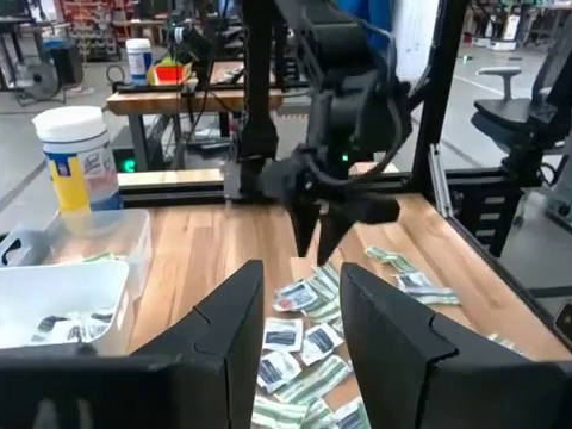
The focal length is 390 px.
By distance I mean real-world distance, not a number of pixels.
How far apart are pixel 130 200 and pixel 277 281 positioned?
38.2cm

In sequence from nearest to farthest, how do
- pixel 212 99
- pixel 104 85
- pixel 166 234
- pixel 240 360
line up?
pixel 240 360 → pixel 166 234 → pixel 212 99 → pixel 104 85

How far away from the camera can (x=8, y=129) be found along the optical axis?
3.858 metres

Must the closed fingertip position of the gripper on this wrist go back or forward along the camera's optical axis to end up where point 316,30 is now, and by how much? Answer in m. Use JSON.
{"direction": "forward", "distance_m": 0.301}

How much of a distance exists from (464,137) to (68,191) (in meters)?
3.496

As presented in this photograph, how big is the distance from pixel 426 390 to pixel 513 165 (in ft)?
3.124

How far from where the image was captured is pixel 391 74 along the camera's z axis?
0.367 meters

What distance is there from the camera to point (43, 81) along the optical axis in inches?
186.54

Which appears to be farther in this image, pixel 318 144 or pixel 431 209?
pixel 431 209

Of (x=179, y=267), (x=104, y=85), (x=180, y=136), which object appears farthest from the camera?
(x=104, y=85)

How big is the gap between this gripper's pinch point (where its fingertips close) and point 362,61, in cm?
37.5

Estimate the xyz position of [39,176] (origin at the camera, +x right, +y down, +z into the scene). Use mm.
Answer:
(-1873, -286, 2857)

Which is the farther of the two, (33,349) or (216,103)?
(216,103)

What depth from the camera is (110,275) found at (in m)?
0.490

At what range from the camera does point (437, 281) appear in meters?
0.584

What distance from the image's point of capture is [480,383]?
0.162ft

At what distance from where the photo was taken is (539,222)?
2.418 metres

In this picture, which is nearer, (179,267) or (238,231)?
(179,267)

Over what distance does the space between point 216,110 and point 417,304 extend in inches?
67.31

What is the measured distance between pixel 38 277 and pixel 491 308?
60.4 centimetres

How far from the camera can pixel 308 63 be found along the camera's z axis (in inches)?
16.84

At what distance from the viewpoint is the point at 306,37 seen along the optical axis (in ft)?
1.387

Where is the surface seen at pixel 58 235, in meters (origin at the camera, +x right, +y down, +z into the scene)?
(-0.390, 0.036, 0.645)

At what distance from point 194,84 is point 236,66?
36.3cm

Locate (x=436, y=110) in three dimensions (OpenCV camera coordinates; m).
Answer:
(0.291, -0.202, 0.754)

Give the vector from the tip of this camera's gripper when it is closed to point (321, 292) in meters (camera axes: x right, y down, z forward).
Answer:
(0.044, 0.093, 0.450)

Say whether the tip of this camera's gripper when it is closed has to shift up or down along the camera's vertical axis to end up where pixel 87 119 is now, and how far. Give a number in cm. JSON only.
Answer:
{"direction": "up", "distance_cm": 17.2}
